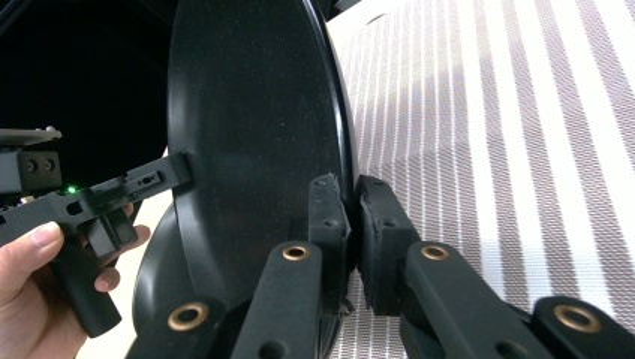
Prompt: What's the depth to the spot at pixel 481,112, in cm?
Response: It's 24.8 cm away.

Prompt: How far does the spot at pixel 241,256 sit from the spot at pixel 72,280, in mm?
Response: ~127 mm

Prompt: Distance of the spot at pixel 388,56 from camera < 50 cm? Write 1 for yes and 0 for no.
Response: 1

